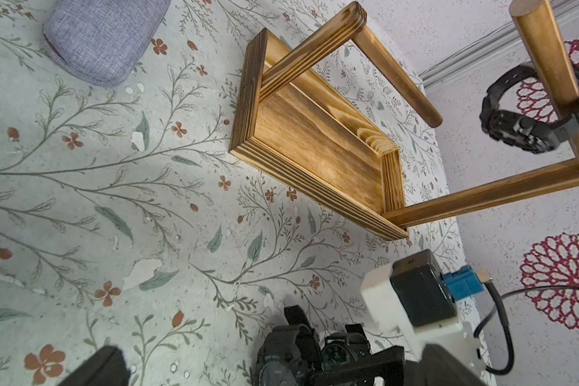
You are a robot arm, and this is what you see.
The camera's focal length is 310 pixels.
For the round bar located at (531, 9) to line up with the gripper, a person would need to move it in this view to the left.
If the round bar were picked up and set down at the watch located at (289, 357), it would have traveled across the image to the left.
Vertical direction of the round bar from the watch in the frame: up
